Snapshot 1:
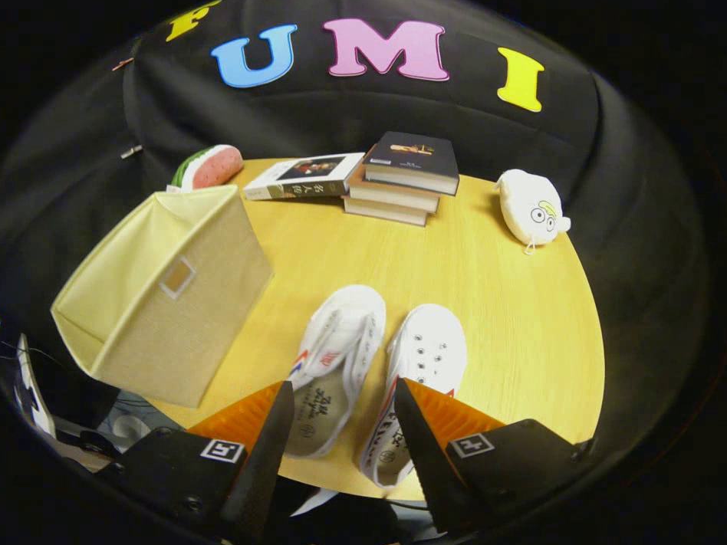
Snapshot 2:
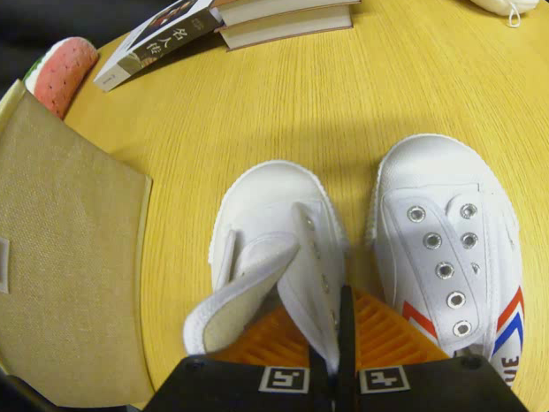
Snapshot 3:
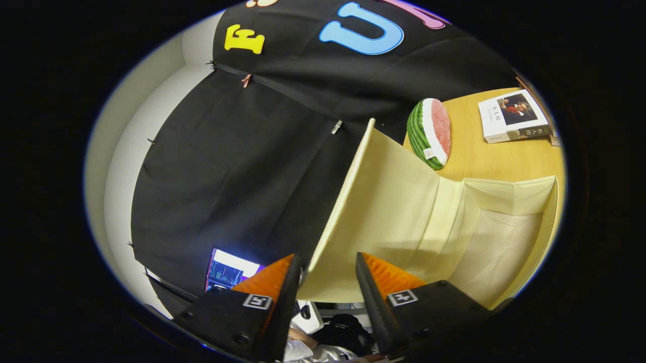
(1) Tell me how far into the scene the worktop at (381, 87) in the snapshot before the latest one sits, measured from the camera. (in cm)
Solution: 22.6 centimetres
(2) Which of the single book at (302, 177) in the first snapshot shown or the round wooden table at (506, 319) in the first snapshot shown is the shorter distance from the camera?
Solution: the round wooden table
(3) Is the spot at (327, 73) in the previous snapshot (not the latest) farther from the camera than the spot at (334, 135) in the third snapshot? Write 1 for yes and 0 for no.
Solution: 0
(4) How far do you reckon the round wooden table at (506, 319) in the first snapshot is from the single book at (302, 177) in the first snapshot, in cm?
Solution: 48.1 centimetres
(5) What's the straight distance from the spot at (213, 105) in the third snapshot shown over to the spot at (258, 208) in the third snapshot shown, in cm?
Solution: 83.6 centimetres
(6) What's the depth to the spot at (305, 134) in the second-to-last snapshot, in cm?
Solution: 23.9 centimetres
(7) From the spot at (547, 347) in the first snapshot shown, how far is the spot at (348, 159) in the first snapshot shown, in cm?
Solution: 57.4 centimetres
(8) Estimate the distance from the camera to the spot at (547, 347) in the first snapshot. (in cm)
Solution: 27.2 centimetres
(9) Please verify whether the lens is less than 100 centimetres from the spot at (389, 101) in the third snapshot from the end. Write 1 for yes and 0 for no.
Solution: 1
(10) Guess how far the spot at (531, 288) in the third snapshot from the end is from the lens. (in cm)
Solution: 34.7 centimetres
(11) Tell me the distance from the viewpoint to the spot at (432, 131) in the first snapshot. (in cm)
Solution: 63.4 centimetres
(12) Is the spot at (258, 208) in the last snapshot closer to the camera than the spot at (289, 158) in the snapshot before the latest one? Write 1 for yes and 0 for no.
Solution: 0
